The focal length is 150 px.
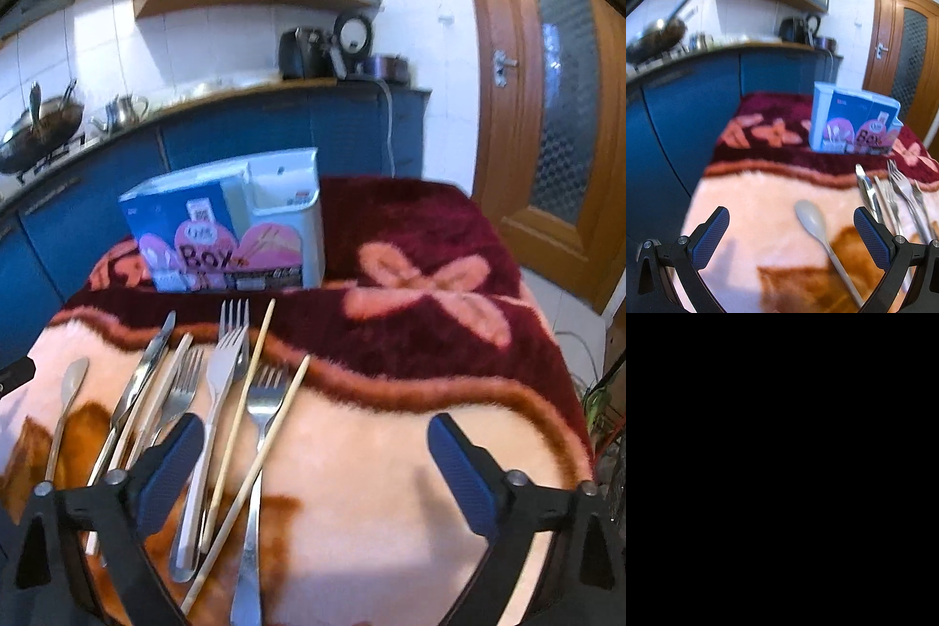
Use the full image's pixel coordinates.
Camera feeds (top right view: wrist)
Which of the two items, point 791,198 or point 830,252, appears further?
point 791,198

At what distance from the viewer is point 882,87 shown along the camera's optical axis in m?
1.108

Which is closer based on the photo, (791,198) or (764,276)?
(764,276)

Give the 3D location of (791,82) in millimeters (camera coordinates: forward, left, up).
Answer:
(823, -50, 450)

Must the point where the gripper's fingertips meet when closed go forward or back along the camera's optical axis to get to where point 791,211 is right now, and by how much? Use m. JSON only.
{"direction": "forward", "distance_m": 0.044}

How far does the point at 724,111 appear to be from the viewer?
55.8 cm

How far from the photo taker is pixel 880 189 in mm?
188

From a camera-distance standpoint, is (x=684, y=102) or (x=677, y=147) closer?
(x=684, y=102)

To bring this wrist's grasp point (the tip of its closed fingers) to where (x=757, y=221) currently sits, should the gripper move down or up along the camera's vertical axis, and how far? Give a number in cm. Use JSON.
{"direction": "down", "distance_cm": 3.4}

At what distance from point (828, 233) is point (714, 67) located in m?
0.568

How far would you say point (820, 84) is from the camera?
0.785 ft

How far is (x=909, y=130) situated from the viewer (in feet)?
1.210

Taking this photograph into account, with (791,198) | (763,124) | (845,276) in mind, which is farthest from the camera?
(763,124)

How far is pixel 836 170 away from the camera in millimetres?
221

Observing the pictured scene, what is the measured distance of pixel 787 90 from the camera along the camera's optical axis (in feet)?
2.738

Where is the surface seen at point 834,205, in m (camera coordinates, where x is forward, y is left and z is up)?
(0.177, -0.066, -0.063)

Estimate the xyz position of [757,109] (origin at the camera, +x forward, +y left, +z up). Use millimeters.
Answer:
(388, 68, 130)

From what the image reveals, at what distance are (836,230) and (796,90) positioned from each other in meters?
0.919

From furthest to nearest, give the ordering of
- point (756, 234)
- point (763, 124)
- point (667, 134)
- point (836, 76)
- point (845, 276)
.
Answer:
point (836, 76), point (667, 134), point (763, 124), point (756, 234), point (845, 276)

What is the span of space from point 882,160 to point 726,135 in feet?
1.066

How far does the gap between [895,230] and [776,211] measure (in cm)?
16.3

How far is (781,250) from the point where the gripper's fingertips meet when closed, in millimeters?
58

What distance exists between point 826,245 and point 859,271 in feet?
0.175

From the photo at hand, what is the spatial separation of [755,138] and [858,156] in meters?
0.207

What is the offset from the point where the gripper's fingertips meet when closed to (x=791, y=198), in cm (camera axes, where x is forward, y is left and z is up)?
(5.8, -0.3, -1.2)

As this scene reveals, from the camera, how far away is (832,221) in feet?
0.524

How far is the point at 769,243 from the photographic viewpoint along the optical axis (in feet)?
0.462
